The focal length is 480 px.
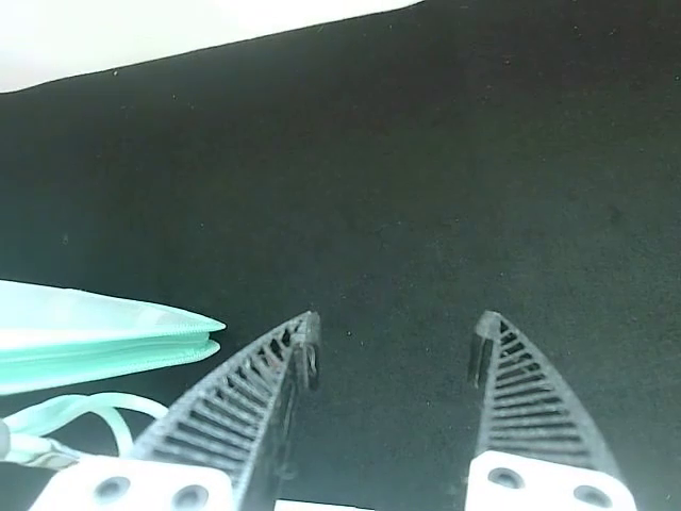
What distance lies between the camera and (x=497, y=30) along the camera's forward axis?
1.166 ft

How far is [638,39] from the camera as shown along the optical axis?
0.326 meters

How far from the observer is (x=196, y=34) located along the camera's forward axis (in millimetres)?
395

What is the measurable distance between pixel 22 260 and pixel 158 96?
17.0 cm

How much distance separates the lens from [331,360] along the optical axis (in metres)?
0.291

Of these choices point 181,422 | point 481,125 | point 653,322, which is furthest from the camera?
point 481,125

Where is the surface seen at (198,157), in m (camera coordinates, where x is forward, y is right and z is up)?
(0.377, -0.107, 0.071)

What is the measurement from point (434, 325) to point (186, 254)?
178 millimetres

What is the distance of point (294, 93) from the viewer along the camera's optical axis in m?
0.379

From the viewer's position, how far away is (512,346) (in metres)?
0.112

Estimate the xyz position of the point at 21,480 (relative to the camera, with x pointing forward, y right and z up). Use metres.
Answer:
(0.300, -0.196, -0.145)

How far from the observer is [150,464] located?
7.8 cm

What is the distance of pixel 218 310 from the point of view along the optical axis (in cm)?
31.8

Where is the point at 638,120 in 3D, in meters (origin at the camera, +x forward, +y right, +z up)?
(0.306, 0.192, 0.080)

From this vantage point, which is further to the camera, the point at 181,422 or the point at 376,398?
the point at 376,398

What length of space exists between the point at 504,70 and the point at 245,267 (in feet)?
0.747

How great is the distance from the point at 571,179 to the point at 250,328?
22.3 centimetres

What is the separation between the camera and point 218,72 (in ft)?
1.329

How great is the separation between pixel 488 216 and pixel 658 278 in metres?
0.097

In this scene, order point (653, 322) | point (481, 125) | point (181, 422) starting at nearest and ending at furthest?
point (181, 422) → point (653, 322) → point (481, 125)

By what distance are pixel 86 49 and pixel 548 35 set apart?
1.186ft

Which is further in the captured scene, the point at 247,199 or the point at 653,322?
the point at 247,199
